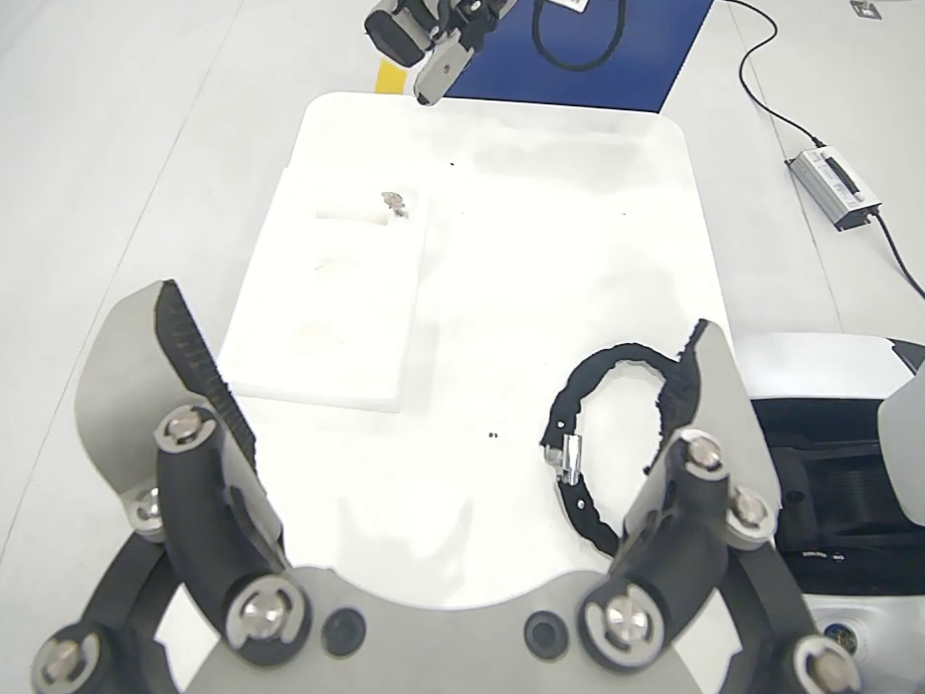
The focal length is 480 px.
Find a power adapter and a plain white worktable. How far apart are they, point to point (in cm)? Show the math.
Power adapter: at (822, 171), depth ≈ 146.1 cm
Plain white worktable: at (566, 230), depth ≈ 64.9 cm
Difference across the image ≈ 107.4 cm
Depth difference = 146.1 - 64.9 = 81.2 cm
Total distance = √(difference across the image² + depth difference²) = √(107.4² + 81.2²) = 134.6 cm
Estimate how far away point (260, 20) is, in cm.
182.9
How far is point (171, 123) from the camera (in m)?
1.559
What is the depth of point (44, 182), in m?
1.432
